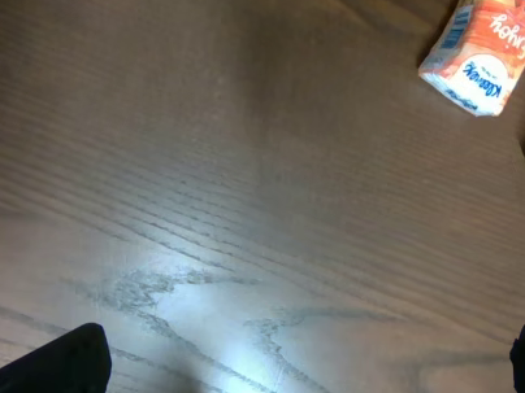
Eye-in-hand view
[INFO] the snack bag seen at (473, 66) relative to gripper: Right 0.10 m, up 0.03 m, forward 0.19 m
